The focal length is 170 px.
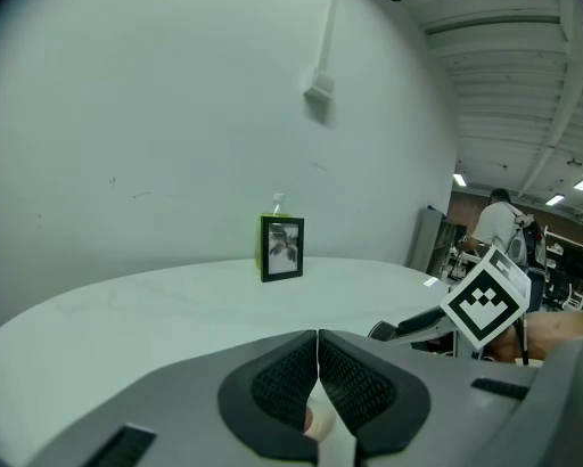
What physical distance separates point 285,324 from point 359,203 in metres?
0.636

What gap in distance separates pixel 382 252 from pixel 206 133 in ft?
3.277

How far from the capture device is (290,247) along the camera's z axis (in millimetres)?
445

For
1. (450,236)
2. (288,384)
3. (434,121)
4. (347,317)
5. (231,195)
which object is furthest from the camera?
(450,236)

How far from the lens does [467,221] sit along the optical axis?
12.139ft

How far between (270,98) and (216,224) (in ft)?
1.332

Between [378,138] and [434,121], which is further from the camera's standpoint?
[434,121]

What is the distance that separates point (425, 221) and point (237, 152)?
4.369 feet

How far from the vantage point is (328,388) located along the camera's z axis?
0.263 ft

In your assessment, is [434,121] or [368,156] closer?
[368,156]

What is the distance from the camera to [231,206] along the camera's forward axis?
0.489m

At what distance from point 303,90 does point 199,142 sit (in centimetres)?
37.1

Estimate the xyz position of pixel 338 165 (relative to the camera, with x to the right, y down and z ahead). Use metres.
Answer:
(0.178, -0.268, 0.636)

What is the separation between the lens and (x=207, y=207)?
0.458 m

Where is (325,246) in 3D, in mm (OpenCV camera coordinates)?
(137, 53, 692)

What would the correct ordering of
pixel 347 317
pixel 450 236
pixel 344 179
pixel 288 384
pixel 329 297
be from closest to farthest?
1. pixel 288 384
2. pixel 347 317
3. pixel 329 297
4. pixel 344 179
5. pixel 450 236

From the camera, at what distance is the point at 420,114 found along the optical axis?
860mm

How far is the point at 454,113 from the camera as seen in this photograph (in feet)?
4.003

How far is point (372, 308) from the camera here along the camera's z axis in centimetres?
33.3

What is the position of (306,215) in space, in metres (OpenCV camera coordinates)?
(0.054, -0.064, 0.617)

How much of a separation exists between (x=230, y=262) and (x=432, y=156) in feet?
5.132

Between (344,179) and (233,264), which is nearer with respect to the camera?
(233,264)

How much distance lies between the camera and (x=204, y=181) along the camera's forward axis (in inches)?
17.31
